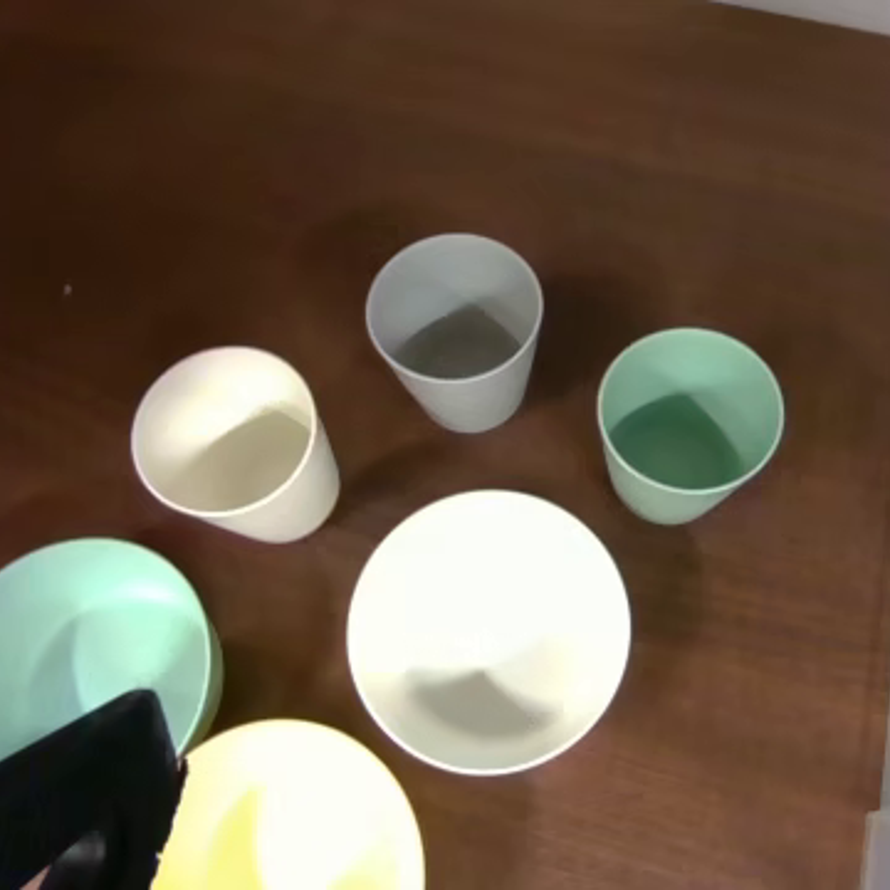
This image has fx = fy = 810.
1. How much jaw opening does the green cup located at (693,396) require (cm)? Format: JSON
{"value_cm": 8.3}
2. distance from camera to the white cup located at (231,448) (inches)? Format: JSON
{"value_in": 15.2}
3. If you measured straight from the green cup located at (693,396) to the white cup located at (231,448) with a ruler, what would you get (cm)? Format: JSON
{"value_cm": 22.6}
